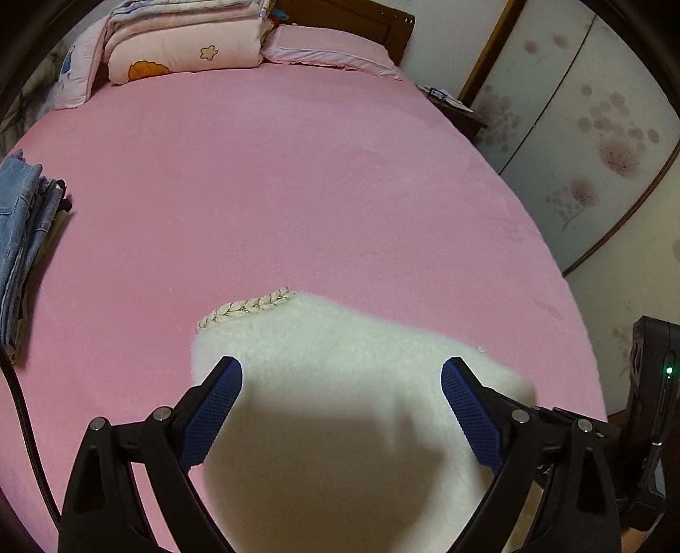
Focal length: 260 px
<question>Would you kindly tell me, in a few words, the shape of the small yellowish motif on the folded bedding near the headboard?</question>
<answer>A star or flower shape</answer>
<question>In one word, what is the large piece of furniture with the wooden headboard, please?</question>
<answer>Bed</answer>
<question>depth from camera for the white fluffy garment at (340, 383)
Use millimetres.</question>
<answer>about 179 millimetres</answer>
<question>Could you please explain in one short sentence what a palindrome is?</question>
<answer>A palindrome is a word or phrase that reads the same forwards and backwards.</answer>
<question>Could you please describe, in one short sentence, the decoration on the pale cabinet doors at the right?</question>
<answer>They have brownish, flower-like blotches on a pale background.</answer>
